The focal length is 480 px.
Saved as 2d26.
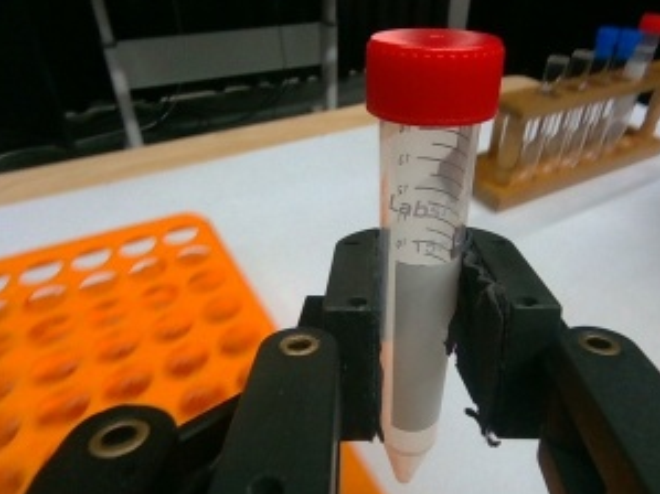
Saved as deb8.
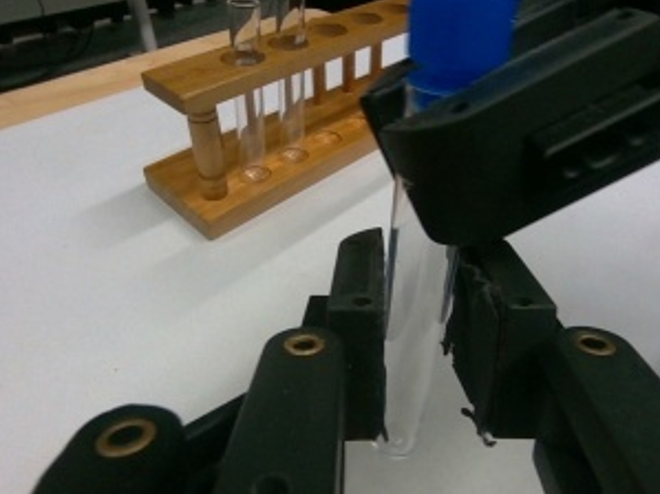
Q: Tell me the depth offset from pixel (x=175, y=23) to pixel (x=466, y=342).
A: -205.5 cm
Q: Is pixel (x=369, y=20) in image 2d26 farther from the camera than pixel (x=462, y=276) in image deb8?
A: Yes
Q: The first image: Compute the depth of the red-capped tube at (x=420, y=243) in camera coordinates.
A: 7.7 cm
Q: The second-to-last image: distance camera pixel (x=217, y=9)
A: 185.7 cm
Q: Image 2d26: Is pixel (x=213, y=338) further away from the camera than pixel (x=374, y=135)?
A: No
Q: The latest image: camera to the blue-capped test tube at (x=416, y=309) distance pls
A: 8.3 cm
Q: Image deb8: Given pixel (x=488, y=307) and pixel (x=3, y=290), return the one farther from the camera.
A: Pixel (x=3, y=290)
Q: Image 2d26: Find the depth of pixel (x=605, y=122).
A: 40.5 cm
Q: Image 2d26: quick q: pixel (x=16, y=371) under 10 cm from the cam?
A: No
